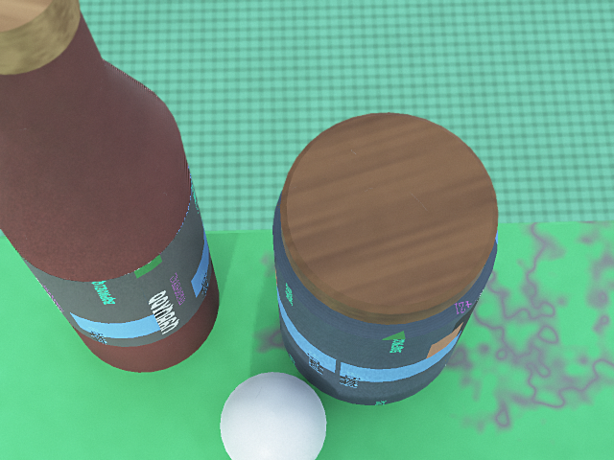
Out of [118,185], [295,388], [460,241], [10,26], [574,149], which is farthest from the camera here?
[574,149]

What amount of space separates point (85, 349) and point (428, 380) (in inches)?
5.43

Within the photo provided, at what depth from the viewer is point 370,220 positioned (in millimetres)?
323

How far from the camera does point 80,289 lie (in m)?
0.331

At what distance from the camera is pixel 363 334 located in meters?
0.330

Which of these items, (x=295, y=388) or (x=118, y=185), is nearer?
(x=118, y=185)

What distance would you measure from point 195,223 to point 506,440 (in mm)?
159

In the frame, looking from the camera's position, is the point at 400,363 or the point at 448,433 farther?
the point at 448,433

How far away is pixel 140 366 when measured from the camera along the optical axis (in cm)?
42.1

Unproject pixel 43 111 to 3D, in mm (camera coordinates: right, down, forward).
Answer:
(-62, -28, 254)

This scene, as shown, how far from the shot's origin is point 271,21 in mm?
1406

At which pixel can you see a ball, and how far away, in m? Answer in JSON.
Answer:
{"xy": [273, 420], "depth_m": 0.384}

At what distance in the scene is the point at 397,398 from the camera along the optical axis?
0.414m

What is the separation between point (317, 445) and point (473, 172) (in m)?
0.125

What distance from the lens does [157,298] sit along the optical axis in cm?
35.5

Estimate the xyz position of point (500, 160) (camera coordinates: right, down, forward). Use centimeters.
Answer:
(24.0, -8.6, 133.3)

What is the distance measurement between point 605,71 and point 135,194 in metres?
1.182

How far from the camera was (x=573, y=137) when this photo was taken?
1.344m
